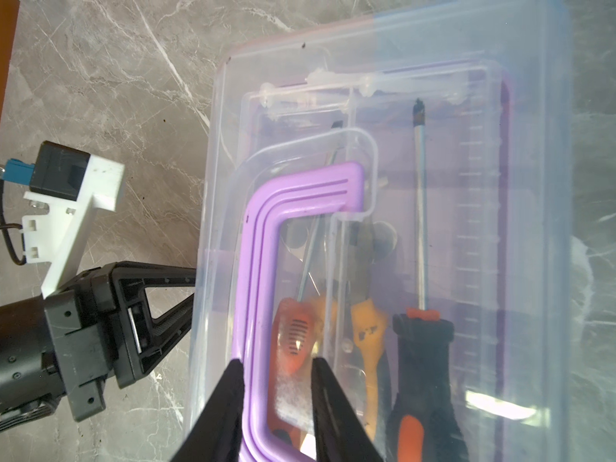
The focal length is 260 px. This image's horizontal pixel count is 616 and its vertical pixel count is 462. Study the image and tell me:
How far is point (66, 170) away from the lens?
0.14 m

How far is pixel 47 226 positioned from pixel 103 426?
263mm

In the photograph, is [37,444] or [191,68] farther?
[37,444]

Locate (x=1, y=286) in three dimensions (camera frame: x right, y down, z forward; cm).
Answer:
(-46.7, 7.9, 34.2)

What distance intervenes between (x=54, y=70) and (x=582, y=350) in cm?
65.2

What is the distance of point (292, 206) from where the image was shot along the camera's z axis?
11.2 centimetres

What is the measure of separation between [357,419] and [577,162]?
230mm

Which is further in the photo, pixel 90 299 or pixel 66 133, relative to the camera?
pixel 66 133

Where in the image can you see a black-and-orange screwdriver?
(421,360)

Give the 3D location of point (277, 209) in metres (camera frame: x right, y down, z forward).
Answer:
(-0.014, -0.009, 0.114)

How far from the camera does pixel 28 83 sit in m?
0.36

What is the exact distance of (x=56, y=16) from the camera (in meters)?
0.35

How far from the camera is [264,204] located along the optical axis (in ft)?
0.38

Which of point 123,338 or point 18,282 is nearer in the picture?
point 123,338

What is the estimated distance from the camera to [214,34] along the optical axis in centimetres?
27.6

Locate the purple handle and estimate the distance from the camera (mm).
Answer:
(260,240), 115 mm

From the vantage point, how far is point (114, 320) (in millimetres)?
145

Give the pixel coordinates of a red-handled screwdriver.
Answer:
[293,332]

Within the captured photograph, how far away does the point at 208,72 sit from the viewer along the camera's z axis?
0.903 feet
